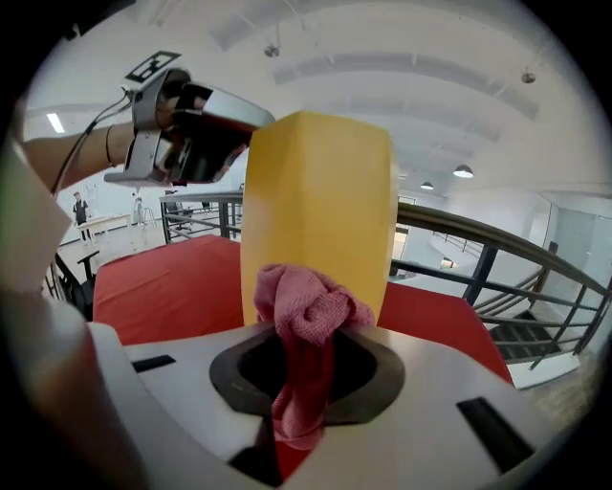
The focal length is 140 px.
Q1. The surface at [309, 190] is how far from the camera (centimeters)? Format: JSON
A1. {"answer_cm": 8.8}

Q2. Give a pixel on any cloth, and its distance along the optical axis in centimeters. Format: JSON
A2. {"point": [309, 309], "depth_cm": 8.3}

